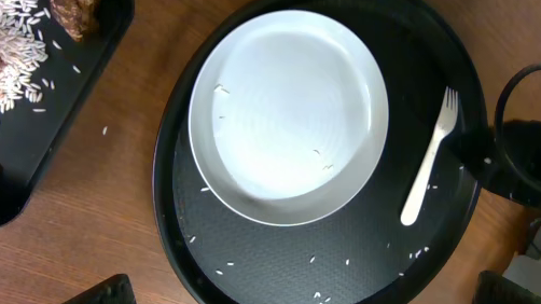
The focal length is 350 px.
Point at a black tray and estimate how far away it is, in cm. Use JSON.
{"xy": [17, 144], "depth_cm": 24.5}
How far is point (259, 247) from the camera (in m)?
0.34
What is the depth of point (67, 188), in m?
0.27
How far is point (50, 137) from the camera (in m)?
0.25
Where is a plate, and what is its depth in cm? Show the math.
Location: (288, 111)
Opposite edges: (288, 11), (288, 224)
Size in the image = 224 - 11 = 213 px
True size ≈ 19.4 cm
Distance from the camera = focal length × true size / size in the image = 350 × 19.4 / 213 = 31.9 cm
